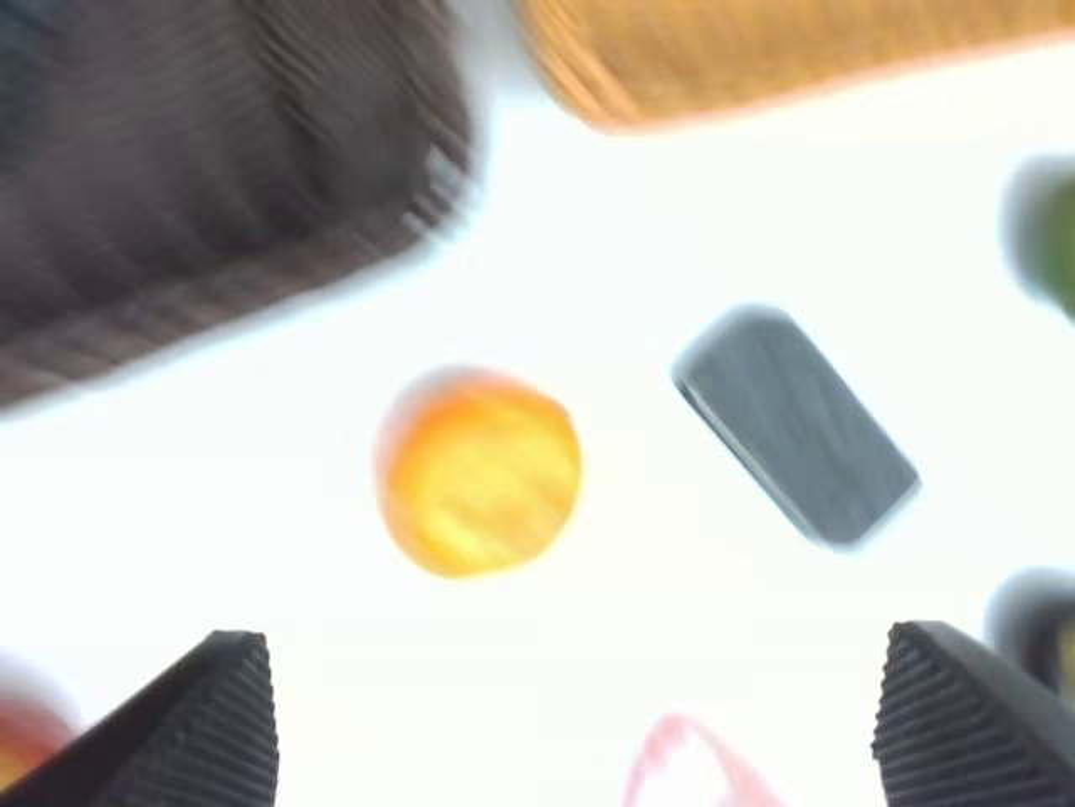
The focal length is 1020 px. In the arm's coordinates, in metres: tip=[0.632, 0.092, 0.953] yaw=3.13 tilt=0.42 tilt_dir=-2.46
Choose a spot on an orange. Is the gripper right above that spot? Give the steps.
Orange: at (479, 473)
Spot straight below the gripper: (324, 408)
Offset right in the image ~ 0.044 m
Offset up in the image ~ -0.019 m
Image right, in the arm's axes = (cos(yaw), sin(yaw)) = (cos(3.13), sin(3.13)) = (-1.000, 0.012)
Image up, in the arm's axes = (-sin(yaw), cos(yaw)) = (-0.012, -1.000)
Move = offset right * image right + offset up * image up = 0.044 * (-1.000, 0.012) + (-0.019) * (-0.012, -1.000) = (-0.044, 0.020) m
Target = tip + move = (0.632, 0.092) + (-0.044, 0.020) = (0.588, 0.112) m
Length of the move = sqrt((-0.044)**2 + 0.020**2) = 0.048 m
Lined up (within 0.02 m)? 0.048 >= 0.02, so no
